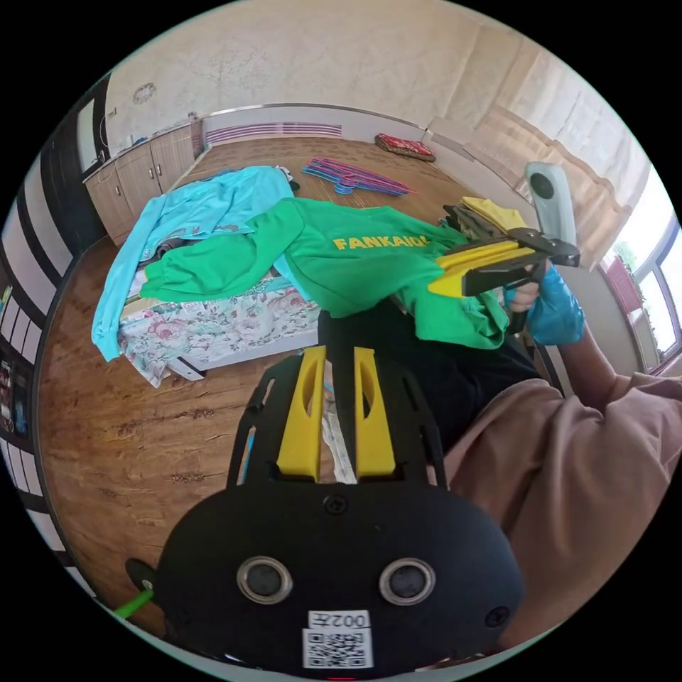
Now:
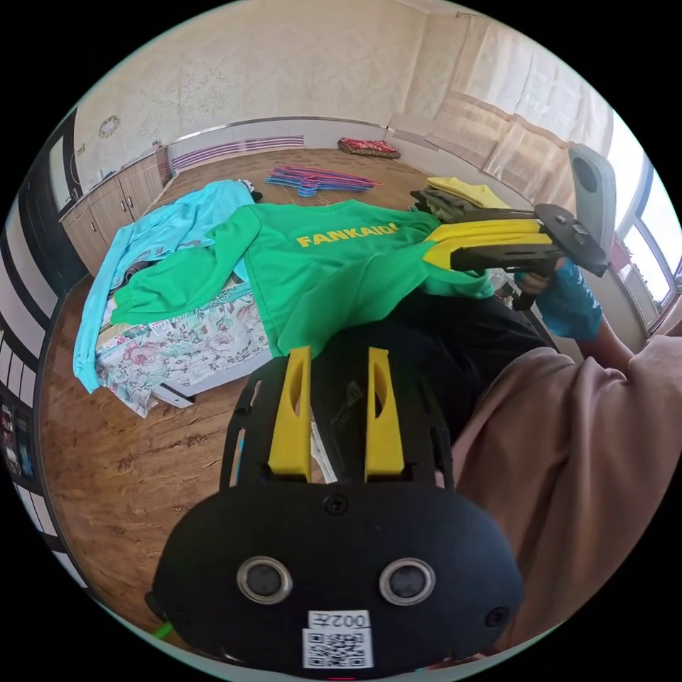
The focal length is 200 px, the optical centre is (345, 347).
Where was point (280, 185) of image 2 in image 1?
[318, 177]
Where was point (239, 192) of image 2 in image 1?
[278, 181]
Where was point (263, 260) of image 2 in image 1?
[302, 258]
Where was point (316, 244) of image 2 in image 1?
[351, 248]
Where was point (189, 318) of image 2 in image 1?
[222, 302]
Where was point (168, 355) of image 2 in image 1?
[193, 333]
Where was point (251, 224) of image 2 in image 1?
[294, 220]
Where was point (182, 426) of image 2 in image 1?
[190, 398]
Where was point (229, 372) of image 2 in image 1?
[247, 354]
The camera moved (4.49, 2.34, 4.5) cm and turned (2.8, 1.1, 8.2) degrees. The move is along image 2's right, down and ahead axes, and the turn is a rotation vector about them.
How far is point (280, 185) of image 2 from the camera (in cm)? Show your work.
Match in image 1: (318, 177)
Lens distortion: too large to triangulate
Estimated depth: about 75.6 cm
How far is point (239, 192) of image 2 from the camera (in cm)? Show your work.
Match in image 1: (278, 181)
Lens distortion: too large to triangulate
Estimated depth: about 52.9 cm
